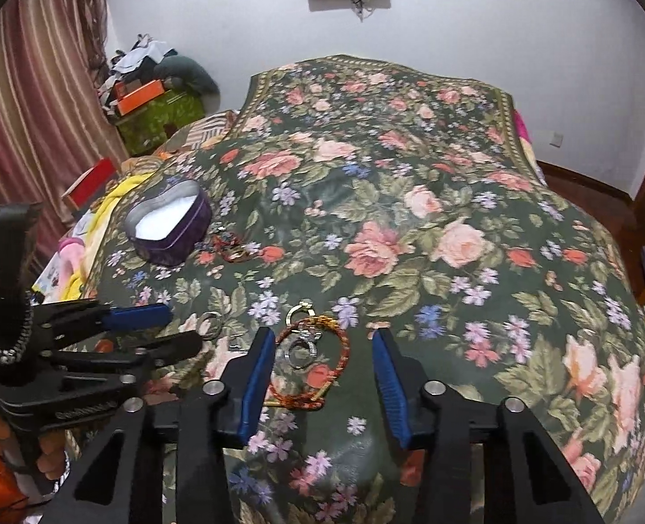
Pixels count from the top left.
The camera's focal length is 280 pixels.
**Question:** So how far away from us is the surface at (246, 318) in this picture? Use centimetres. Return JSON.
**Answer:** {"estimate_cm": 19.3}

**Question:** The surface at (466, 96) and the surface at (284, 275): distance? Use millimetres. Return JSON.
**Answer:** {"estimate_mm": 690}

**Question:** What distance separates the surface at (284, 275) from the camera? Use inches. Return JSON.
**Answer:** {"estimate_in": 8.6}

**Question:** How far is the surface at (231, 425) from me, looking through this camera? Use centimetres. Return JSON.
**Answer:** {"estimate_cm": 6.4}

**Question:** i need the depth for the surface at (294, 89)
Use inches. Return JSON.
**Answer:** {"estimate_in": 23.6}

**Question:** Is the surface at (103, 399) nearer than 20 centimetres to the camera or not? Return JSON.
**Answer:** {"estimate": true}

